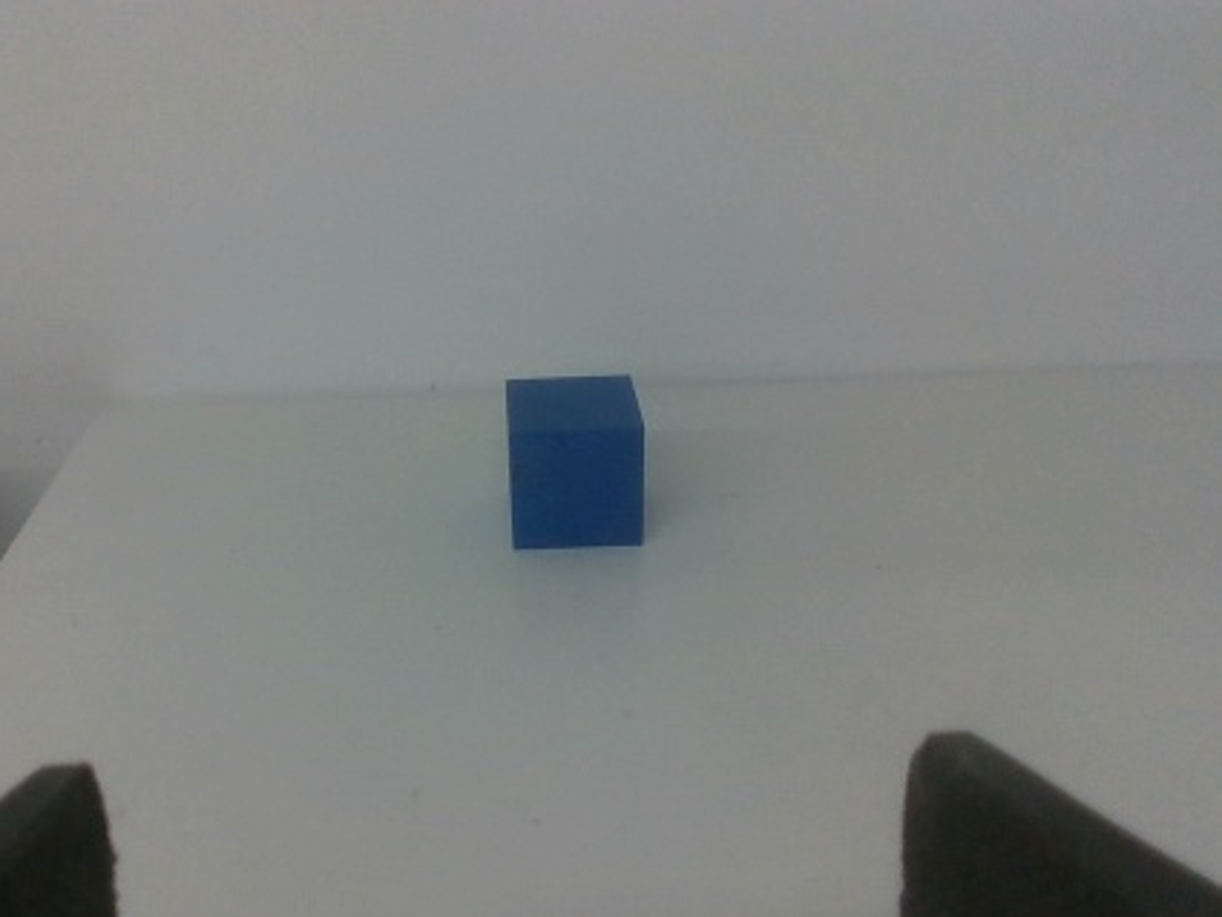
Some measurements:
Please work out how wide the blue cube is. 4.9 centimeters
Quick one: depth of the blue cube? 48.6 centimeters
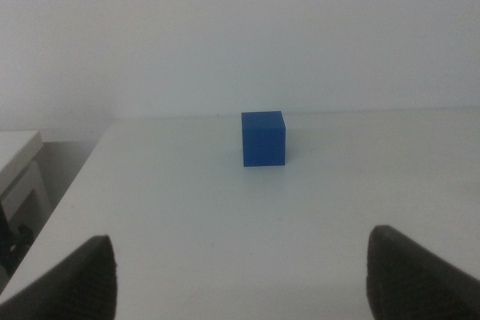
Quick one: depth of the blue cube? 49.1 centimeters
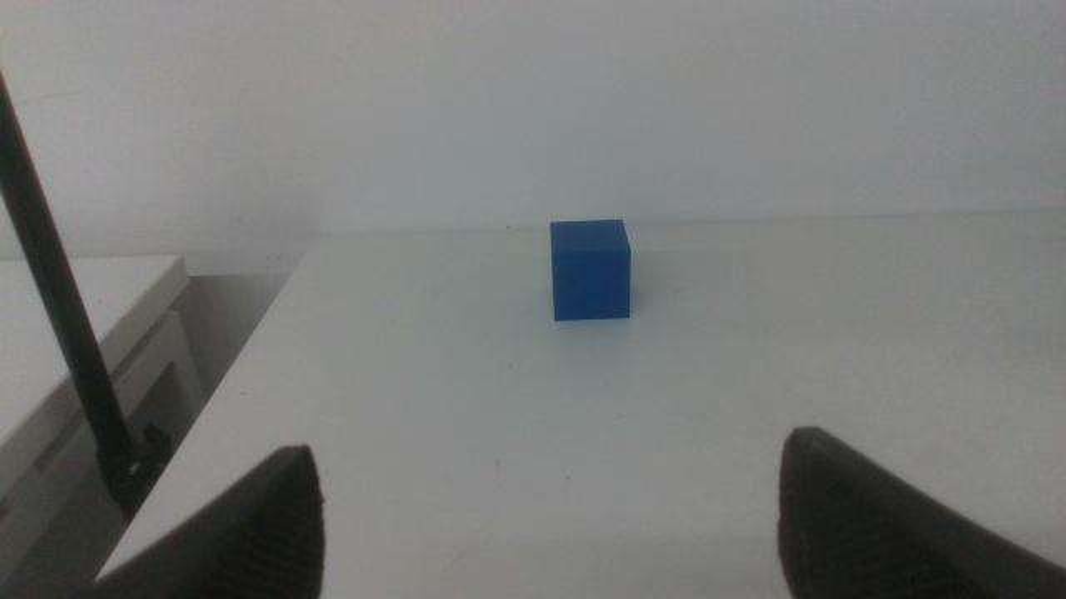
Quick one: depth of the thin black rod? 41.7 centimeters
